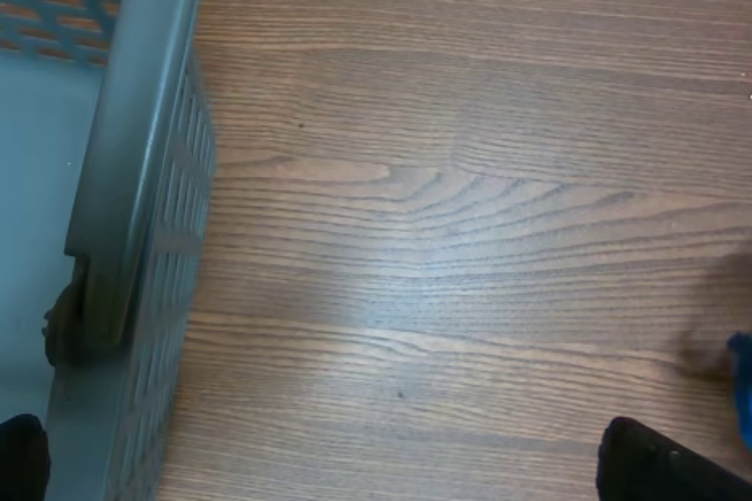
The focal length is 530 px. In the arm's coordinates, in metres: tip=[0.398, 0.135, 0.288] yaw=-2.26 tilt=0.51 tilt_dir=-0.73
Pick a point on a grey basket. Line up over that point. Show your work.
Grey basket: at (8, 132)
Going straight down, the gripper lands at: (307, 326)
Error right in the image ≈ -0.224 m
Error up in the image ≈ 0.142 m
Image right, in the arm's axes = (cos(yaw), sin(yaw)) = (cos(-2.26), sin(-2.26)) = (-0.636, -0.772)
Image up, in the arm's axes = (-sin(yaw), cos(yaw)) = (0.772, -0.636)
Move = error right * image right + error up * image up = -0.224 * (-0.636, -0.772) + 0.142 * (0.772, -0.636) = (0.252, 0.083) m
New position = tip + move = (0.398, 0.135) + (0.252, 0.083) = (0.650, 0.218) m
Length of the move = sqrt(0.252^2 + 0.083^2) = 0.265 m
Lined up before moving (within 0.02 m)? 0.265 >= 0.02, so no
